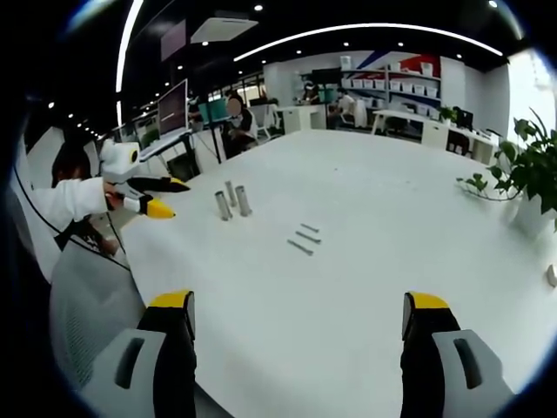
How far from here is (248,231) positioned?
350 millimetres

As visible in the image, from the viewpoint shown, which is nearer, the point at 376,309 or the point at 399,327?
the point at 399,327

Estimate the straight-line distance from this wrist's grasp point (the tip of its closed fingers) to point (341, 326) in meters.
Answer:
0.108

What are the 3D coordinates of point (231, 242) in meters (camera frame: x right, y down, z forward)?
(-0.108, 0.054, 0.328)

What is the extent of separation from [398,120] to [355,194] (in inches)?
154.78

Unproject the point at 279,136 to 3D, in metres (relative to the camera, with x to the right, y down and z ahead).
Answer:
(-0.194, -1.551, 3.494)

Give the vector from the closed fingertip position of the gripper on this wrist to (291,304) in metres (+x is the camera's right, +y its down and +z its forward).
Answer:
(-0.002, 0.055, 0.092)

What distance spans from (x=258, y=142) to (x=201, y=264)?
2.380 meters

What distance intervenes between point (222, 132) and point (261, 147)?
1733mm

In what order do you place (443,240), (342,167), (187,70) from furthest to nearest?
(187,70) > (342,167) > (443,240)

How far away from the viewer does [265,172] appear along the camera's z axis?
577 mm

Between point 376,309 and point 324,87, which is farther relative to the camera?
point 324,87

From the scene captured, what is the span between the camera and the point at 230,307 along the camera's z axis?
0.716ft

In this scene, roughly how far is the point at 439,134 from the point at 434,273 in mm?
2680

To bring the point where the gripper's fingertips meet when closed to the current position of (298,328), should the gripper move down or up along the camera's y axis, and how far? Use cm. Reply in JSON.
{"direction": "down", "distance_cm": 7.4}

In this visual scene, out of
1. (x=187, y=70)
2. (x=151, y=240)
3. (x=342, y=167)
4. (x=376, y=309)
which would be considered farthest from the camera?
(x=187, y=70)

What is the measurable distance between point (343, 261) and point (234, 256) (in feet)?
0.581

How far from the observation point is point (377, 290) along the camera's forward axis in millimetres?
213

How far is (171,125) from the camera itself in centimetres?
68.9

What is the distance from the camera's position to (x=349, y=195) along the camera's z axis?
1.350 feet

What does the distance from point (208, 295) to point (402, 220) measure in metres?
0.368

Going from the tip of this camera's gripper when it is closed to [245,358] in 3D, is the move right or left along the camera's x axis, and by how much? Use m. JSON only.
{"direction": "left", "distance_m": 0.054}

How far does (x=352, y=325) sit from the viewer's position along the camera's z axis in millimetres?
181

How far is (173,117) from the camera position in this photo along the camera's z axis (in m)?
0.663

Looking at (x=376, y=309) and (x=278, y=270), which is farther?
(x=278, y=270)

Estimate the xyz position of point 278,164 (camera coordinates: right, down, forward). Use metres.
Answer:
(-0.037, -0.173, 0.632)

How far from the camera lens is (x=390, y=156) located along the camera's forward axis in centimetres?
61.5
